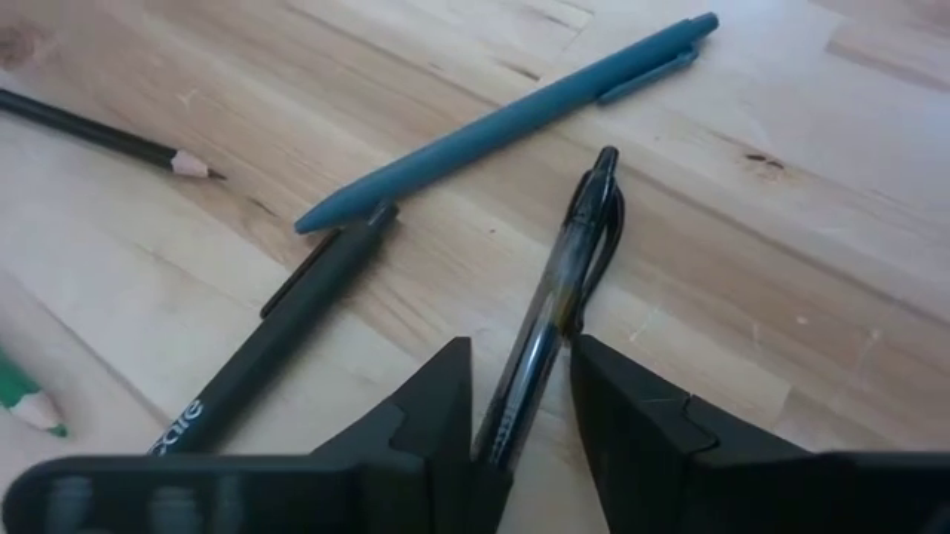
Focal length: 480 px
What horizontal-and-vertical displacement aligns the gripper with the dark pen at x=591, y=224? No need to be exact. right: 19 millimeters, up: 23 millimeters
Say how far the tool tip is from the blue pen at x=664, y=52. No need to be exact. 106 millimeters
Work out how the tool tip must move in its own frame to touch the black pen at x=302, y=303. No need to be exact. left: 53 millimeters, up: 7 millimeters, forward: 9 millimeters
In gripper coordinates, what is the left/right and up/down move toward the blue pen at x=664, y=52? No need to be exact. right: 47 millimeters, up: 66 millimeters
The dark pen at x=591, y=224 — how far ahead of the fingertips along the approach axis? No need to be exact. 23 millimeters
